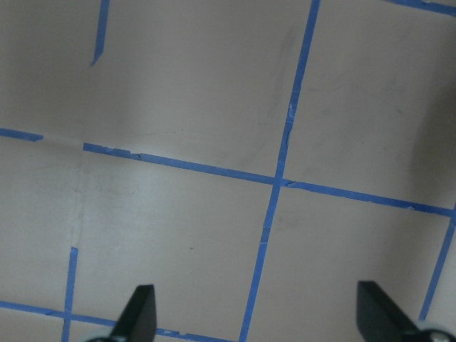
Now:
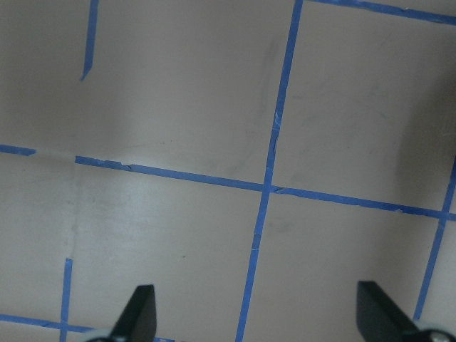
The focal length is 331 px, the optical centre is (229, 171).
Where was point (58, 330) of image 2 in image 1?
[62, 319]
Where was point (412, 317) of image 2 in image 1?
[417, 317]
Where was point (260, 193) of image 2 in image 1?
[271, 186]
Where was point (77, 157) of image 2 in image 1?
[85, 144]
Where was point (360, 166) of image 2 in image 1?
[373, 162]
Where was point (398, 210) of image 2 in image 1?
[410, 207]
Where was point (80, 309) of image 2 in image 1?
[84, 298]
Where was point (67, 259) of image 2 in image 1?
[72, 248]
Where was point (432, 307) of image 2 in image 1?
[439, 305]
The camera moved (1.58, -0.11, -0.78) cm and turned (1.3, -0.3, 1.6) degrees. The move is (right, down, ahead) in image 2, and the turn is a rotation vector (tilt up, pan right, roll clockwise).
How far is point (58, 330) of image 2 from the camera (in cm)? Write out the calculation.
In image 1: (62, 319)
Lens distortion: small
Corrected for the turn = (62, 319) rotated by (-1.3, 0.3, -1.6) degrees = (67, 332)
Parallax in x = 67 - 58 = 9 px, too small to triangulate
Estimated depth: about 46.0 cm
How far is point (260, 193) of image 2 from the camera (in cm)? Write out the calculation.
In image 1: (271, 186)
Lens distortion: small
Corrected for the turn = (271, 186) rotated by (-1.3, 0.3, -1.6) degrees = (273, 192)
Parallax in x = 273 - 260 = 13 px
Pixels from centre = 273 - 229 = 44 px
Depth = (focal length * move right - pixels from centre * move ahead) / parallax = (331 * 1.58 - 44 * (-0.78)) / 13 = (522.98 - (-34.32)) / 13 = 557.3 / 13 = 42.9 cm
